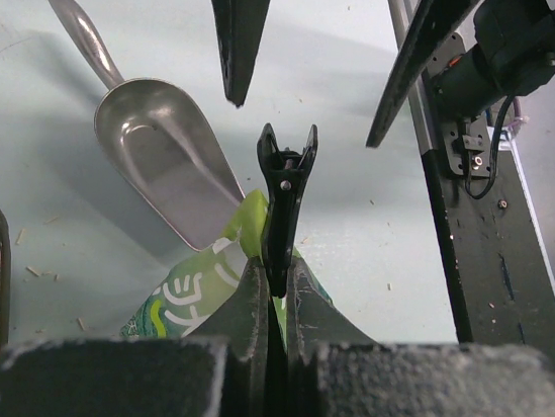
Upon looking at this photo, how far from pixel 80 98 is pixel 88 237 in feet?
0.393

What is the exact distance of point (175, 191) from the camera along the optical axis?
0.317 m

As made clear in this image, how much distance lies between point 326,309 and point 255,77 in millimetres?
334

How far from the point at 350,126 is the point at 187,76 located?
0.552 ft

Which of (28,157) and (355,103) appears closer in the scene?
(28,157)

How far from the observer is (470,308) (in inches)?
14.79

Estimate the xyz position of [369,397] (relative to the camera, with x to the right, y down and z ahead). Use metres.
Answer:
(0.008, 0.016, 0.033)

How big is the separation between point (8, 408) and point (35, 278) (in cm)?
28.2

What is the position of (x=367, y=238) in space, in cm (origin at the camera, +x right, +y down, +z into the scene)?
(8.5, 2.8, 36.8)

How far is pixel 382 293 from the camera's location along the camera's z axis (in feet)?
1.162

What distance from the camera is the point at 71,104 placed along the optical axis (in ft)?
1.057

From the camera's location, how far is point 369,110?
42.1 cm

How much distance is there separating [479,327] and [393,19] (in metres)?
0.374

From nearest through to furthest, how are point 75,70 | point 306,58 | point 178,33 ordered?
point 75,70
point 178,33
point 306,58

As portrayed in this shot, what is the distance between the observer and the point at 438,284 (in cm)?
37.6

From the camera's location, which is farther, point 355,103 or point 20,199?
point 355,103

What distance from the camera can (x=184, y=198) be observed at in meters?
0.316

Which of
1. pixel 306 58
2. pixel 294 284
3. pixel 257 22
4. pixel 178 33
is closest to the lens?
pixel 294 284

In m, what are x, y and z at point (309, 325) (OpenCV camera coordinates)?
(0.007, 0.025, 0.083)

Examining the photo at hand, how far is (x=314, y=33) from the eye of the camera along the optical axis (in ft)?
1.422

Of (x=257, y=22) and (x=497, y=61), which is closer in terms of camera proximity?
(x=257, y=22)

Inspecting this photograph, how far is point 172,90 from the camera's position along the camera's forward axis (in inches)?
12.29

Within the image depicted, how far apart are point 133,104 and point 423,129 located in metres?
0.304
